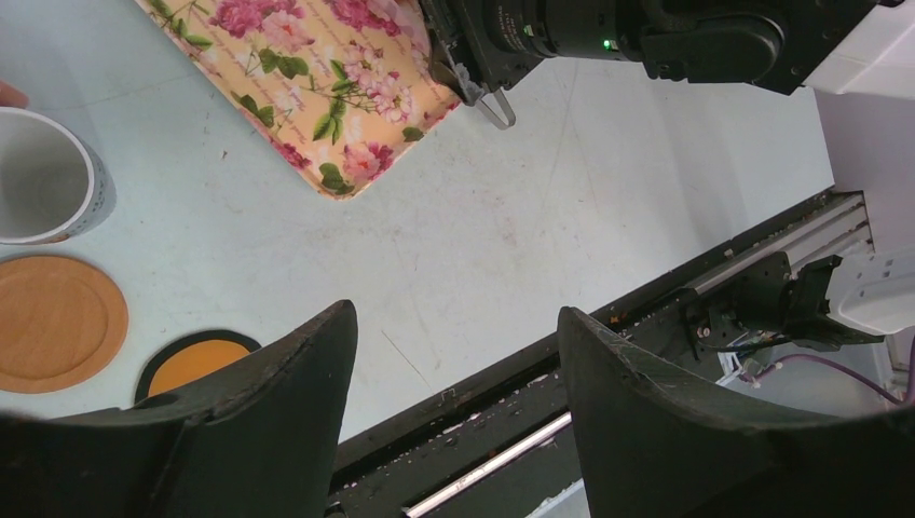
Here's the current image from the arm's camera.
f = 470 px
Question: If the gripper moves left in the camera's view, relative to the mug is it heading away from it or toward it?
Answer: toward it

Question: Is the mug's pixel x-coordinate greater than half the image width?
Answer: no

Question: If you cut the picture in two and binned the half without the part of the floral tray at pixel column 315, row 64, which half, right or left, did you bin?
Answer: right

